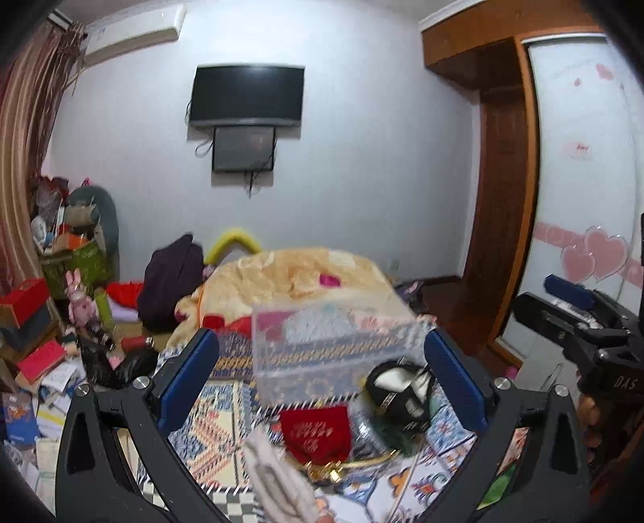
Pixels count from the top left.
**Does the yellow blanket at 298,278 lie beyond 73 inches of the camera?**
no

**Does the red pouch at 316,435 lie beyond 15 inches of the camera?**
no

**Does the dark bag at 169,278 lie beyond 70 inches of the camera?**
no

**Does the black-and-white garment at 397,396 lie beyond 5 inches of the camera?**
yes

**Does pixel 249,129 lie beyond 120 inches of the camera?**
no

**Does pixel 473,145 lie beyond 50 inches of the camera?**
yes

